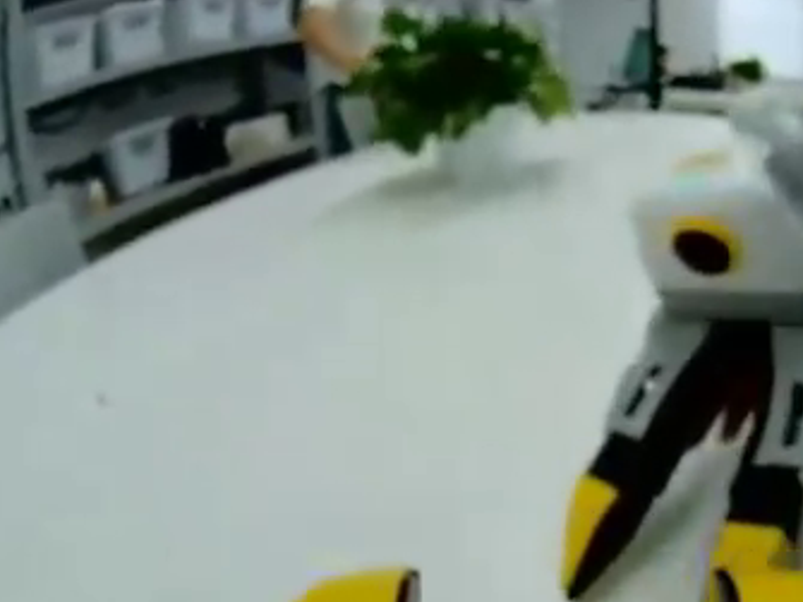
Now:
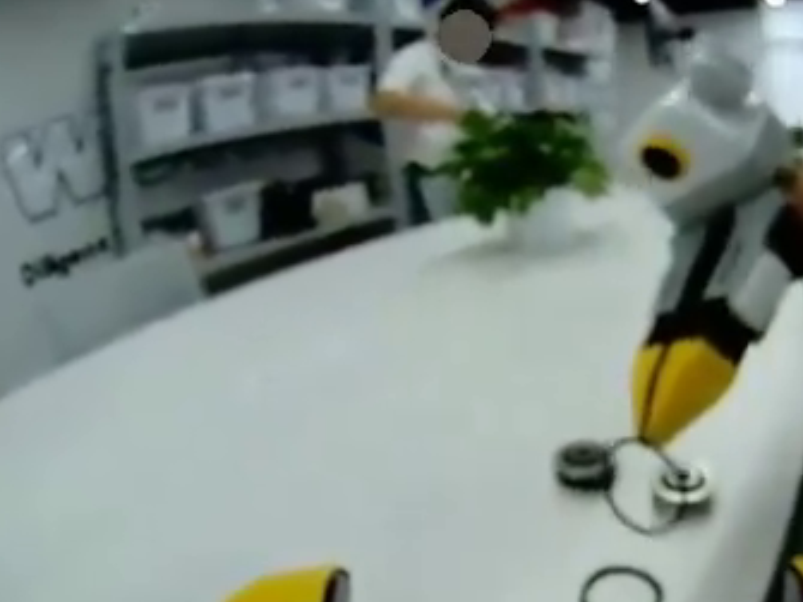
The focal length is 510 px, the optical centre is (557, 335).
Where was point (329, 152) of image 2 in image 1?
[249, 82]
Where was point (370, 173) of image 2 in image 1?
[292, 102]
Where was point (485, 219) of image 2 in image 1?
[412, 146]
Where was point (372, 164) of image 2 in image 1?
[295, 92]
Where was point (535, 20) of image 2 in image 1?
out of view
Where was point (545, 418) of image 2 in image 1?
[514, 517]
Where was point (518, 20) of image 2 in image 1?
out of view
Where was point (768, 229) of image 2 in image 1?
moved
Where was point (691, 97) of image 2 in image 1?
moved
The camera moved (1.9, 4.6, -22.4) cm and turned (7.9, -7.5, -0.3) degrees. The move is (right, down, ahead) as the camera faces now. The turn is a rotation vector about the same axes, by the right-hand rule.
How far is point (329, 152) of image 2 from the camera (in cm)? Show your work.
Match in image 1: (249, 82)
Lens distortion: too large to triangulate
Depth ≈ 275.2 cm
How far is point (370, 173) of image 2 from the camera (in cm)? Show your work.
Match in image 1: (292, 102)
Lens distortion: too large to triangulate
Depth ≈ 301.9 cm
